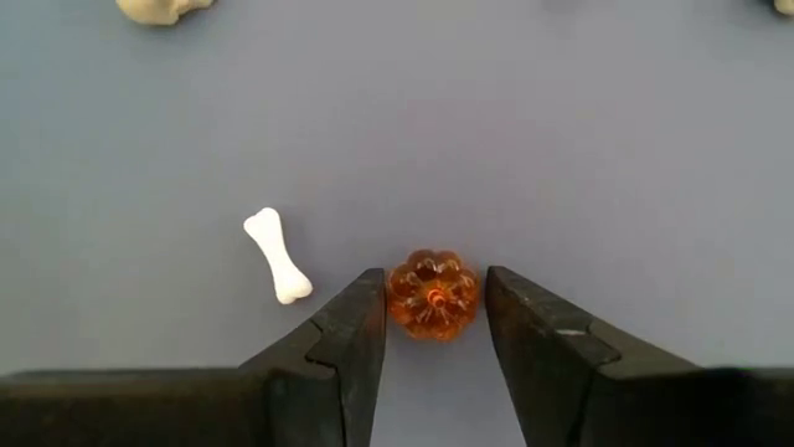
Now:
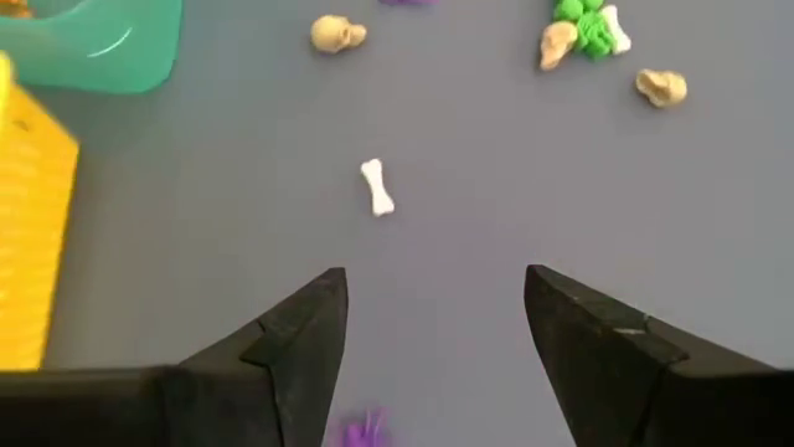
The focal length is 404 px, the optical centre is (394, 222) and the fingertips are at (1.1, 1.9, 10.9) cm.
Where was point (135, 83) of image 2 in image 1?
out of view
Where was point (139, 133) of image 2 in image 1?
out of view
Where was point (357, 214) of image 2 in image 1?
[252, 304]
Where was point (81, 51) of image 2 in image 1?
out of view
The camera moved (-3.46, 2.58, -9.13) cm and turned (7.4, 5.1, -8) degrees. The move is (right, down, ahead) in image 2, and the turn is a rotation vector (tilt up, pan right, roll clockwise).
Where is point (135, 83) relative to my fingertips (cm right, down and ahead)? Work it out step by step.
Same point in image 1: out of view, so can't triangulate
Depth ≈ 17.1 cm
Right of the camera = (x - centre x) × depth / focal length = (135 - 394) × 17.1 / 404 = -11.0 cm
Down from the camera = (y - centre y) × depth / focal length = (83 - 222) × 17.1 / 404 = -5.9 cm
From the fingertips = (right, down, depth) - fingertips = (-11.0, -5.9, 17.1) - (1.1, 1.9, 10.9) = (-12.1, -7.8, 6.2) cm
Is that point where the fingertips would close? no
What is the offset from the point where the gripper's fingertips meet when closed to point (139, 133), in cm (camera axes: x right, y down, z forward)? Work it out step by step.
Same point in image 1: out of view, so can't triangulate
Depth ≈ 17.9 cm
Right of the camera = (x - centre x) × depth / focal length = (139 - 394) × 17.9 / 404 = -11.3 cm
Down from the camera = (y - centre y) × depth / focal length = (133 - 222) × 17.9 / 404 = -3.9 cm
From the fingertips = (right, down, depth) - fingertips = (-11.3, -3.9, 17.9) - (1.1, 1.9, 10.9) = (-12.4, -5.8, 7.0) cm
Is that point where the fingertips would close? no
